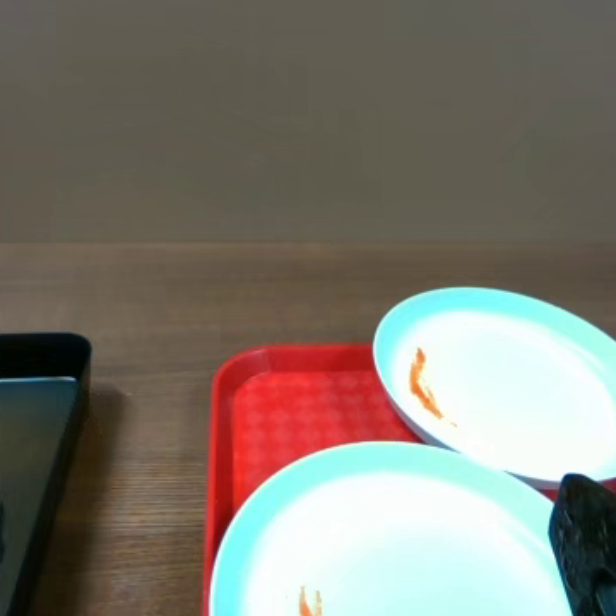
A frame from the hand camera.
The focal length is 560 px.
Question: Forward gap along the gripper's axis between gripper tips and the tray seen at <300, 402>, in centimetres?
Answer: about 24.1 cm

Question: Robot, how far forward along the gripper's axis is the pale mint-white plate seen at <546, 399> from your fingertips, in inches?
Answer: about 9.6 in

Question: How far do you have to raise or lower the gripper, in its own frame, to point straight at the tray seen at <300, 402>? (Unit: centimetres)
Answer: down 15.1 cm

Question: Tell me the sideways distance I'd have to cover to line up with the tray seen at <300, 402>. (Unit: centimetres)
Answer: right 1.6 cm

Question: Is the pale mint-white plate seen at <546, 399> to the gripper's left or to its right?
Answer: right

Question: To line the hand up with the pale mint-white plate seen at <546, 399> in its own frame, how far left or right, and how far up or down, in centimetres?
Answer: right 18.6 cm, then down 15.1 cm

